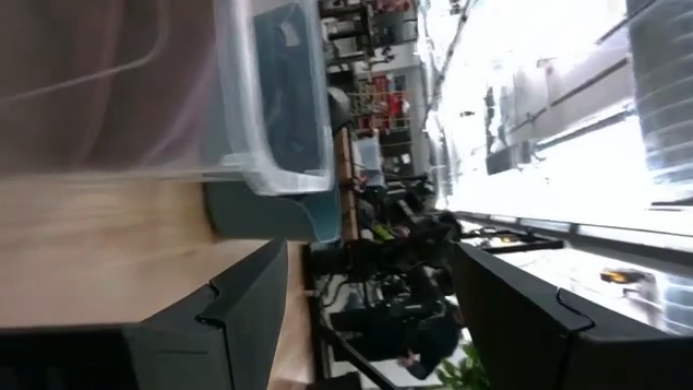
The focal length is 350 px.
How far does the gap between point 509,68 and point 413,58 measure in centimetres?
124.2

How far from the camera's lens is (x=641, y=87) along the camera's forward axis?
98.51 inches

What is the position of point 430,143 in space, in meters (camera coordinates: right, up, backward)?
(1.181, 0.721, -4.967)

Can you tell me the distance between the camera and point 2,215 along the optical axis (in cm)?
18.5

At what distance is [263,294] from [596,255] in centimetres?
354.8

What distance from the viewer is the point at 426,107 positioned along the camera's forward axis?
4.914 m

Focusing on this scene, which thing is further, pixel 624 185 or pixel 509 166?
pixel 509 166

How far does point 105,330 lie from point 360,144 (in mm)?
2662

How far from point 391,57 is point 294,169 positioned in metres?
4.909

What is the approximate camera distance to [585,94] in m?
3.272

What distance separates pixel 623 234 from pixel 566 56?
6.158 feet

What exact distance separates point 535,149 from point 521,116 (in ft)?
1.720

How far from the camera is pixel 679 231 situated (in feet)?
7.384

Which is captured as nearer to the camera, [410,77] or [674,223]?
[674,223]

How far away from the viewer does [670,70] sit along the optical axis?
2272 millimetres

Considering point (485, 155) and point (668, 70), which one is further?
point (485, 155)

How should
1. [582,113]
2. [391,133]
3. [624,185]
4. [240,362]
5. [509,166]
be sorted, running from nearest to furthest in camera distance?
[240,362]
[624,185]
[582,113]
[509,166]
[391,133]

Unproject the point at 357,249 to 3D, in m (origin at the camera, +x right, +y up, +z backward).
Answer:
(0.024, -0.119, -0.769)

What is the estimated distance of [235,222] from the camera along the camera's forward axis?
387 millimetres

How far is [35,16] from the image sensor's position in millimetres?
174

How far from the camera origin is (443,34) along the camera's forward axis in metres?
4.776

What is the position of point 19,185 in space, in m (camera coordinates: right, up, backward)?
(-0.181, 0.005, -0.195)

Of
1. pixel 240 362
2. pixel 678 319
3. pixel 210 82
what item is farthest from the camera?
pixel 678 319
